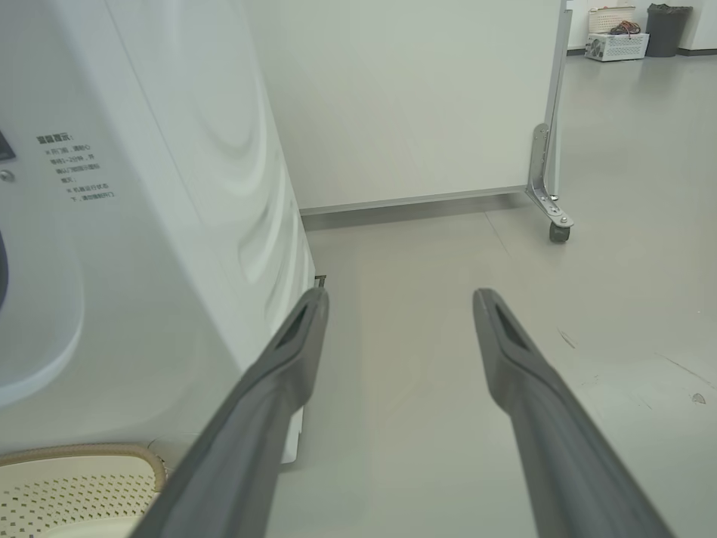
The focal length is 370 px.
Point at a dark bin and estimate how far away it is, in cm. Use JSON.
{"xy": [666, 29], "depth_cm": 270.1}
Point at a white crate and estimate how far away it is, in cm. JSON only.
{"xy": [616, 44], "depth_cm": 270.5}
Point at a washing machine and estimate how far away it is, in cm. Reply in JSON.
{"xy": [130, 221], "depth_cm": 25.3}
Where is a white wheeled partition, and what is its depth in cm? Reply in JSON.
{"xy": [552, 168], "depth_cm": 91.1}
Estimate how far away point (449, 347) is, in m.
0.663
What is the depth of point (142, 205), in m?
0.246
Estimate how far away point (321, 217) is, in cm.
108.1
